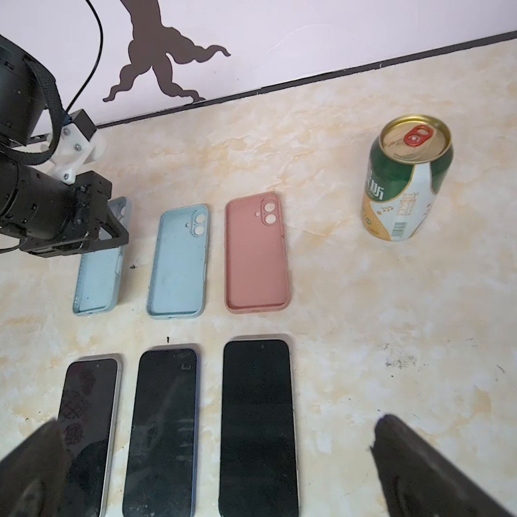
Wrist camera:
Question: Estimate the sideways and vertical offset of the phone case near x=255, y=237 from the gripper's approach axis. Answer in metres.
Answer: right by 0.041 m / down by 0.073 m

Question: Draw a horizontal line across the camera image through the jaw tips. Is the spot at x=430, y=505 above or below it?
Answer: below

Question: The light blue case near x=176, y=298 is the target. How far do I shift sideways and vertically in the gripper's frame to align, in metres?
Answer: left by 0.058 m / down by 0.133 m

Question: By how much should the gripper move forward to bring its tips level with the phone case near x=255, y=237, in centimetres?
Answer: 30.9 cm

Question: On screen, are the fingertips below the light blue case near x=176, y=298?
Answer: yes

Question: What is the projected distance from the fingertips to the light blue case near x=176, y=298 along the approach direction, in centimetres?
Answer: 27.0 cm

